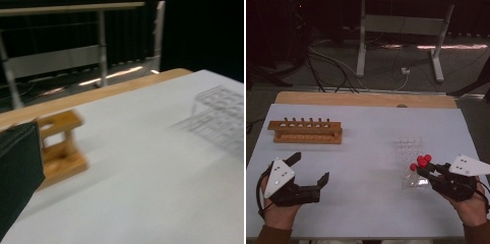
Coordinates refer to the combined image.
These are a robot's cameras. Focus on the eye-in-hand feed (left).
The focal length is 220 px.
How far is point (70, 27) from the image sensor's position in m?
2.037

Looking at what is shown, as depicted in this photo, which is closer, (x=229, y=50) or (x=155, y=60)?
(x=229, y=50)

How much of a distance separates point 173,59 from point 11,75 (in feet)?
3.823

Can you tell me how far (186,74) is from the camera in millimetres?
706

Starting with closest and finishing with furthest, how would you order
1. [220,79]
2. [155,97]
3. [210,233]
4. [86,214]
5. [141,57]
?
[210,233]
[86,214]
[155,97]
[220,79]
[141,57]

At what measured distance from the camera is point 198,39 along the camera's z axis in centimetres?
141.8

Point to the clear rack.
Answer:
(228, 109)

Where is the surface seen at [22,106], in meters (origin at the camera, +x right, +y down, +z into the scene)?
(-0.774, -0.123, 1.752)

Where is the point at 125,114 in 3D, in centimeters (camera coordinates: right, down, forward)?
(0.8, -1.6, 46.4)

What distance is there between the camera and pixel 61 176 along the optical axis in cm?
30.8

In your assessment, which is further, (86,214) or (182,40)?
(182,40)

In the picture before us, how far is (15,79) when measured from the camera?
2.081m

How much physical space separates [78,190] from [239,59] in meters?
1.180

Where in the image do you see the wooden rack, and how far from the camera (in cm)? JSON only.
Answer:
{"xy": [51, 148], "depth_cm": 35.0}

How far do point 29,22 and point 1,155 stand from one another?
80.33 inches

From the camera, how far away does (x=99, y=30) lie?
1755mm

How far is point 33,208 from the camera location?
10.77 inches

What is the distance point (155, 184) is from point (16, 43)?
191.0 cm

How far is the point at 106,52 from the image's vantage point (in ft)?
7.869
